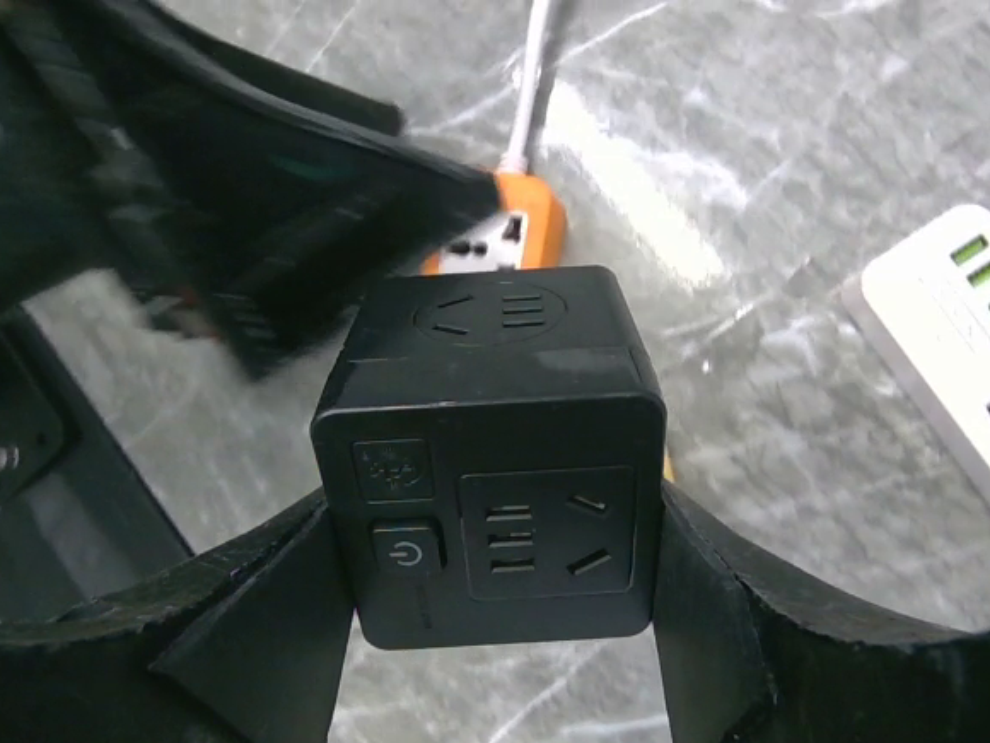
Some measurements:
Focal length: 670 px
**Question:** Rotating the image by a half turn, which half holds the white power strip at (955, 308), left or right?
**Answer:** left

**Question:** If you cut the picture in two and binned the half with the white power strip, which half, left or right, did you bin?
**Answer:** right

**Question:** If both were identical tools, which would look larger to this wrist camera, the black cube socket or the white power strip?
**Answer:** the black cube socket

**Question:** Suppose one were moved onto the camera's line of sight to the other, both keeping their distances. Which of the white power strip or the black cube socket would do the blocking?
**Answer:** the black cube socket

**Question:** Using the usual image convention with the origin at the top-left corner, which has a smaller row index: the black cube socket or the white power strip?
**Answer:** the white power strip

